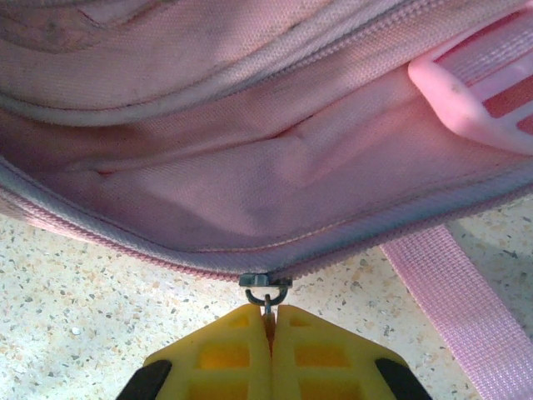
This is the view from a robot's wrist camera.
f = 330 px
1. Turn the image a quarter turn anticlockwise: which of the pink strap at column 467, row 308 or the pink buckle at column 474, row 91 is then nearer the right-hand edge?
the pink strap
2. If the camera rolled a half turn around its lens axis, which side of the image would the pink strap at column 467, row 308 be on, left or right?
left
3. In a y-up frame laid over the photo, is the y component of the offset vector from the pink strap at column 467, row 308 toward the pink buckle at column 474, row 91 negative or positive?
positive
